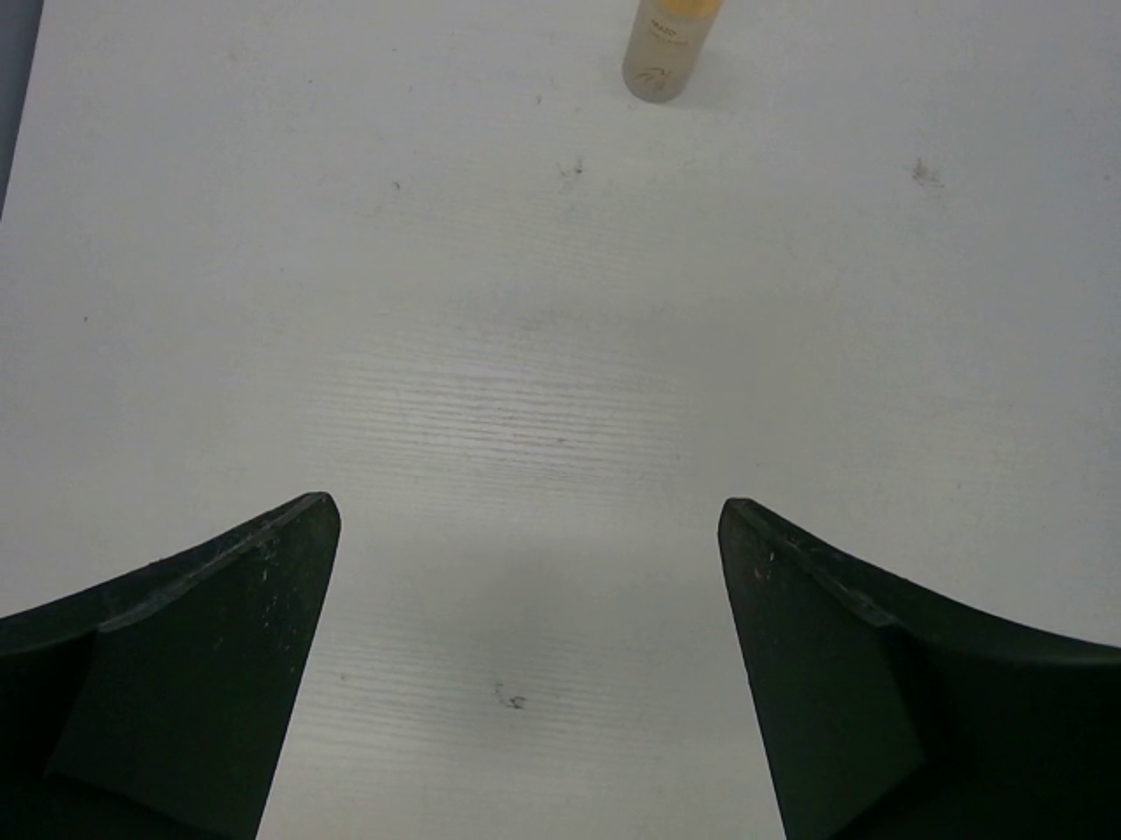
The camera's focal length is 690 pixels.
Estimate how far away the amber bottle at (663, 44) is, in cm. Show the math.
True size ≈ 3.3 cm
Edge pixels: (631, 36), (697, 54)
Size in the image = √((697 − 631)² + (54 − 36)²) = 68 px
Distance from the camera = focal length × true size / size in the image = 690 × 3.3 / 68 = 33.5 cm
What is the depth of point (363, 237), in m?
0.35
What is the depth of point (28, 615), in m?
0.08
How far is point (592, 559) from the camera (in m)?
0.34
